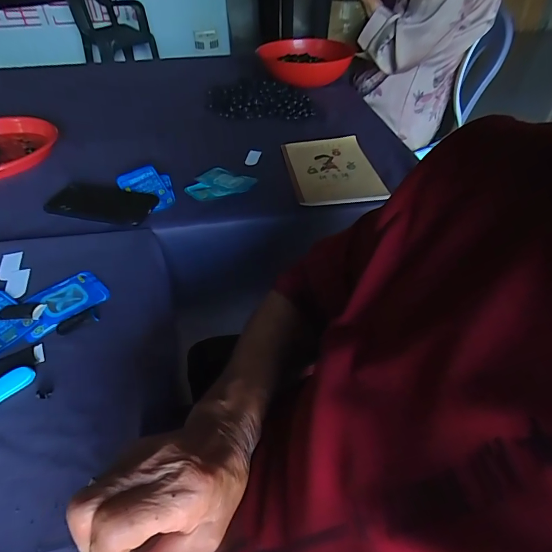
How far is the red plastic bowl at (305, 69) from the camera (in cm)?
98.1
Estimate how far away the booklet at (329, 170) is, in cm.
66.3
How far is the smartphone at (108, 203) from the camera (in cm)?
59.0
